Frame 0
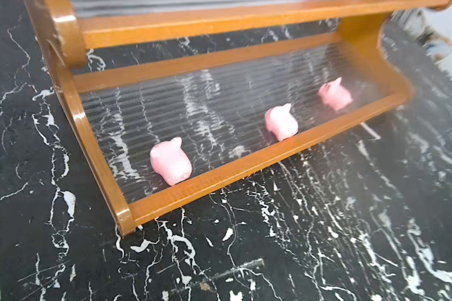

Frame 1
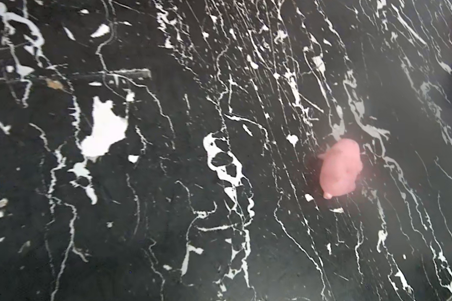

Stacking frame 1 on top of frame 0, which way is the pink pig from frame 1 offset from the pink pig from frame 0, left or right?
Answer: right
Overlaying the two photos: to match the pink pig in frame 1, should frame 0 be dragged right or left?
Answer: right
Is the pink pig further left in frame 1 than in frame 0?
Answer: no
